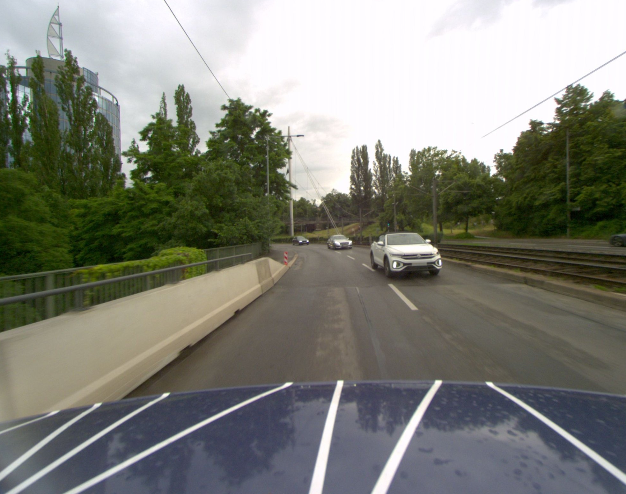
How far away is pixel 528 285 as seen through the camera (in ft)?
22.9

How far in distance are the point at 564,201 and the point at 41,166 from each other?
61.4 metres

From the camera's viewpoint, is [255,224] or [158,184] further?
[158,184]

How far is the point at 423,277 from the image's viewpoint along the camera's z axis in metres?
9.79

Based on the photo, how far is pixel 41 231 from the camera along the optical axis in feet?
47.6

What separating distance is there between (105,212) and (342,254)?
18.0 m

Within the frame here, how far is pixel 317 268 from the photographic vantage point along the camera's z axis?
569 inches

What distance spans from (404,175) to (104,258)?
4592cm

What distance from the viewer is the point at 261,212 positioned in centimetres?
2325

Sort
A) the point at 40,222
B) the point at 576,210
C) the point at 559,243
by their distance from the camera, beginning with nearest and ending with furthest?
the point at 40,222, the point at 559,243, the point at 576,210

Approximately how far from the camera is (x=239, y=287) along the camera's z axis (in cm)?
674

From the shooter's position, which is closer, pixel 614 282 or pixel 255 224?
pixel 614 282

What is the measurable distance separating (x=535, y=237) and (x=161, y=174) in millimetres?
41410

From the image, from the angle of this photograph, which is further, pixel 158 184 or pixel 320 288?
pixel 158 184

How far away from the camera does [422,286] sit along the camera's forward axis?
8364mm

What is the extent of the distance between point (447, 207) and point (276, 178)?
26.7 metres

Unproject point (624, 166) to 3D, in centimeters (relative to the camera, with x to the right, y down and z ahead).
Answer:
(2629, -675, 2171)

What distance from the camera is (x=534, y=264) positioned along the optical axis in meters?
10.9

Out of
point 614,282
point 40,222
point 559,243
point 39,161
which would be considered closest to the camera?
point 614,282

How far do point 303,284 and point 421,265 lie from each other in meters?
4.19

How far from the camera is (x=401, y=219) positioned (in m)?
72.9

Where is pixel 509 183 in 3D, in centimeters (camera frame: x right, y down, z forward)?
(2652, -843, 3622)

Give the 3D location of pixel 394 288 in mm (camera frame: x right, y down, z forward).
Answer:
(2420, 1202, 8362)
